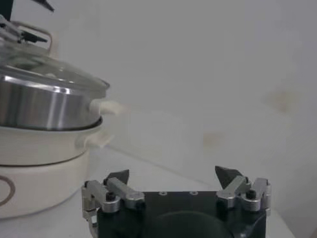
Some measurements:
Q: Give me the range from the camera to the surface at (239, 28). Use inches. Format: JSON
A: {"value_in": 22.8}
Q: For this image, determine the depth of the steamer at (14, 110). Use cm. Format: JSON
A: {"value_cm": 26.9}
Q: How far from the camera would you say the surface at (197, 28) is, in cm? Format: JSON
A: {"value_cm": 60.1}
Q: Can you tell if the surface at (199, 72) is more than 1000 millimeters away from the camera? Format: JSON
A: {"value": false}
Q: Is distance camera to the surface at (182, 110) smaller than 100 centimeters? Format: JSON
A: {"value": true}
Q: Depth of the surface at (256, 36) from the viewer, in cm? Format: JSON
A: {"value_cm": 57.4}
